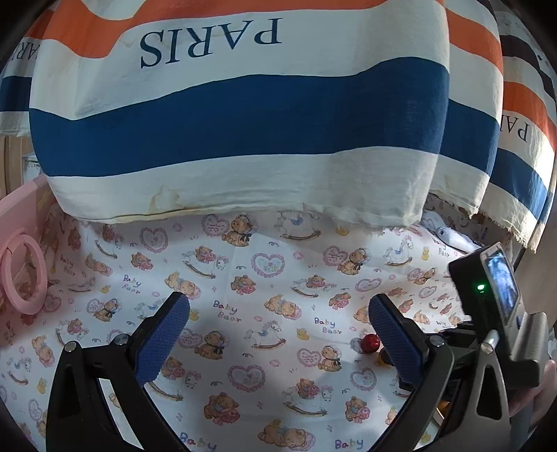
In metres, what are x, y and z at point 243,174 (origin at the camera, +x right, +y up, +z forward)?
(-0.025, 0.042, 0.152)

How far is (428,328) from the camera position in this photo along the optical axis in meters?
0.28

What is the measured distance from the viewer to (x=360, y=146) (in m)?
0.12

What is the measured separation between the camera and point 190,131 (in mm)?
140

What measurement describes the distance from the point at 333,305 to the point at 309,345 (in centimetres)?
7.5

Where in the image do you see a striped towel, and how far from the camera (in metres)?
[237,115], 0.138 metres

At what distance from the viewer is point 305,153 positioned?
14.8 centimetres

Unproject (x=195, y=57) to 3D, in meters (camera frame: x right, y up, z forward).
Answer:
(-0.068, 0.144, 0.123)

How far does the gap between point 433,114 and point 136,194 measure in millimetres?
223

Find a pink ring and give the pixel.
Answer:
(22,273)

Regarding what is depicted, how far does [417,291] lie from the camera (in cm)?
27.4

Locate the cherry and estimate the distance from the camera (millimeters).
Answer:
(370, 342), 223 millimeters

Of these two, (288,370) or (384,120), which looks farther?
(288,370)

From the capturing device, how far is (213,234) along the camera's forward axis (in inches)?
8.51

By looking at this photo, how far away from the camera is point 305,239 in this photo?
0.22m

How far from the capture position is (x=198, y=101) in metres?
0.13

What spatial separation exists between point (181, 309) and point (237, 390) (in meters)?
0.12

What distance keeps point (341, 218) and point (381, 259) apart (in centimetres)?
13.5

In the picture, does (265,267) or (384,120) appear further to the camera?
(265,267)
